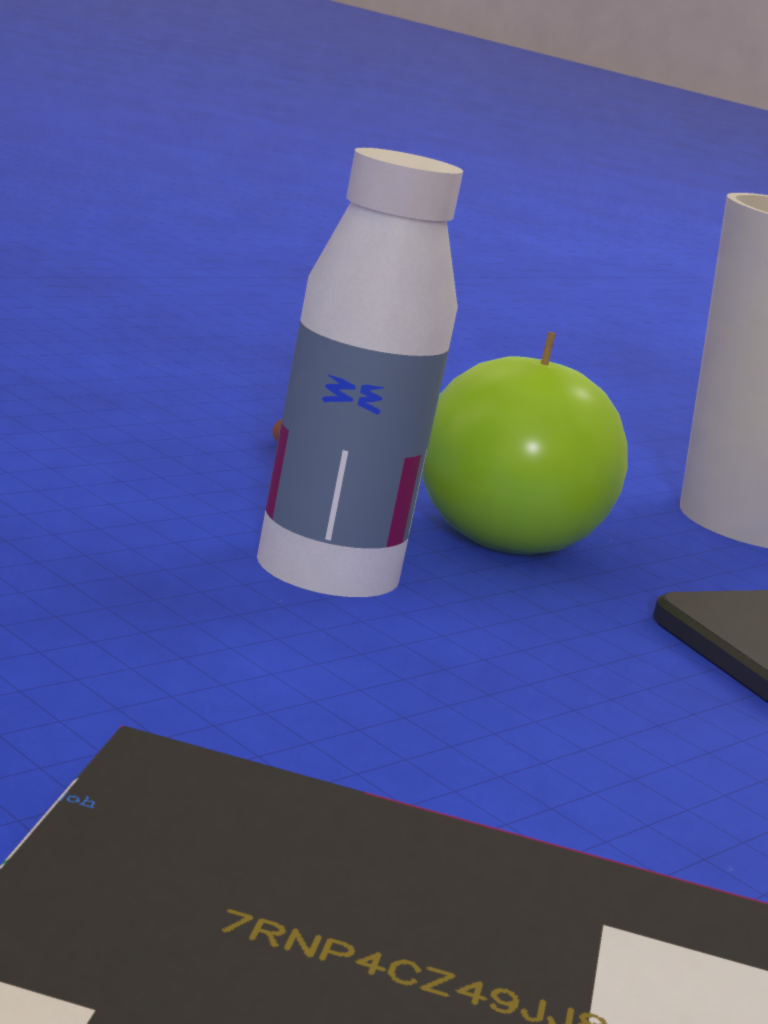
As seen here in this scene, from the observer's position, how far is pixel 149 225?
0.95m

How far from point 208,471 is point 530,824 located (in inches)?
8.81

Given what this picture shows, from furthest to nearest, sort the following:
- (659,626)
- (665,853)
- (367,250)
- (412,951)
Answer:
(659,626) → (367,250) → (665,853) → (412,951)

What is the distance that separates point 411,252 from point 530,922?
22.1 centimetres

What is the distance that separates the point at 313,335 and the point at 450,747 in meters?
0.13

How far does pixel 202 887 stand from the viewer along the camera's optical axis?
0.909 ft

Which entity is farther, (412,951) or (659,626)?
(659,626)

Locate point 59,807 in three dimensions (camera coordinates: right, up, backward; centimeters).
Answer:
(-5.5, -5.0, -29.2)

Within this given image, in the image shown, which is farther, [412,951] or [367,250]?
[367,250]

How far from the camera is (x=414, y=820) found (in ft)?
1.02

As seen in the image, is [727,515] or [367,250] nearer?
[367,250]

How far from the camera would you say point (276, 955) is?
0.26 metres

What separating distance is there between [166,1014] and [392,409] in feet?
0.81

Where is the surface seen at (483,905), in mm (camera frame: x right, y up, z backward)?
(17, -66, -289)

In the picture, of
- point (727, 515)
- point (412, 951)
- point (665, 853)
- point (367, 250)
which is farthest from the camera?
point (727, 515)

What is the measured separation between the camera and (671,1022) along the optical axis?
267 millimetres

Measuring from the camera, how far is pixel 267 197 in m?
1.12

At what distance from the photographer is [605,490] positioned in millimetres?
526

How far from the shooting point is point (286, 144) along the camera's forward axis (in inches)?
54.89

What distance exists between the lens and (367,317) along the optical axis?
1.503 feet

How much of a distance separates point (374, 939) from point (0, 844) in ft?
0.30

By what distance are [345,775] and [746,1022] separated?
0.13m

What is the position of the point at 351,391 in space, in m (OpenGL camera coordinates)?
(-0.009, 0.033, -0.465)
